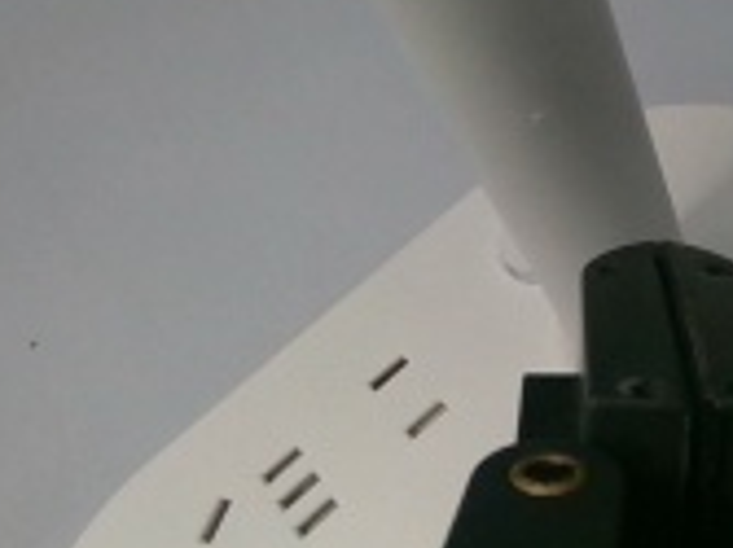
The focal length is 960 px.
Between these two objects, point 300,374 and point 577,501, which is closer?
point 577,501

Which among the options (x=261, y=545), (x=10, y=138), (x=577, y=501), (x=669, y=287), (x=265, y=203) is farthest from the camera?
(x=10, y=138)

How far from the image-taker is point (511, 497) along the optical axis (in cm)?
6.8

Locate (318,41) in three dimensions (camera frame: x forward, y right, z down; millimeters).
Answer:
(280, -13, -67)

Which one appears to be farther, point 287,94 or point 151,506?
point 287,94

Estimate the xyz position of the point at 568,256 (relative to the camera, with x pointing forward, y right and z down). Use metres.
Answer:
(0.099, 0.021, -0.002)

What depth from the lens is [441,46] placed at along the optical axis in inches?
3.67

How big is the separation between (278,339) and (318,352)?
4.7cm

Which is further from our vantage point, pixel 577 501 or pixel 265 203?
pixel 265 203

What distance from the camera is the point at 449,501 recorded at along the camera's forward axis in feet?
0.511

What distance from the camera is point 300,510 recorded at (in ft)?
0.551

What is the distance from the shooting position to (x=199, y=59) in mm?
300

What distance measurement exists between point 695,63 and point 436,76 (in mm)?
142

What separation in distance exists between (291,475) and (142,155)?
14.3 cm

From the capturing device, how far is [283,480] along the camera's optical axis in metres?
0.173

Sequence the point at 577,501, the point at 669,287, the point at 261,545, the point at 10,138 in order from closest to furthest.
the point at 577,501 → the point at 669,287 → the point at 261,545 → the point at 10,138

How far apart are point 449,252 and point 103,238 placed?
0.127 metres

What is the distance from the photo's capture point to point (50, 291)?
0.898 ft

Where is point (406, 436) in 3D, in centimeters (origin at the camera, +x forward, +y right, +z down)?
(16.6, 0.7, 2.8)

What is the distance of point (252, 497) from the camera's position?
174 mm

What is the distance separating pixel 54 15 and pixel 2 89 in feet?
0.106

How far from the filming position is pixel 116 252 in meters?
0.271

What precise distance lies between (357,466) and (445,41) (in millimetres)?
94
